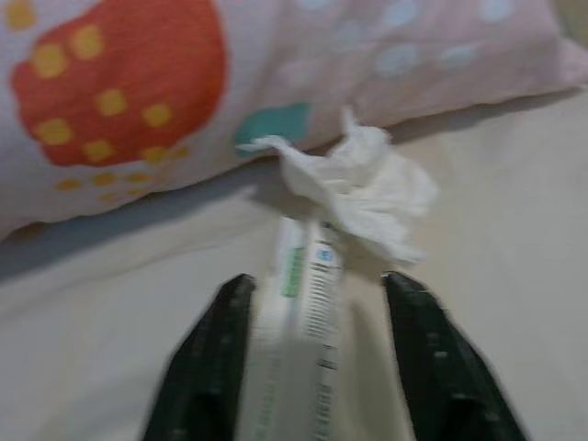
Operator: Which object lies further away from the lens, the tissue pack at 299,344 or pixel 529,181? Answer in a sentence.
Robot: Pixel 529,181 is more distant.
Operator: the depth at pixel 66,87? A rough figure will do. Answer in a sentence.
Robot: The camera is 13 cm from pixel 66,87.
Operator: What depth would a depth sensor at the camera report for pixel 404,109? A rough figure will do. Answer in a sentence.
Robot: That's 18 cm.
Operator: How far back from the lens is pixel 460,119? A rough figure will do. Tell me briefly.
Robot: 21 cm from the camera.
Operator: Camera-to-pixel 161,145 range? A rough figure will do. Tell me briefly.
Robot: 16 cm, roughly.
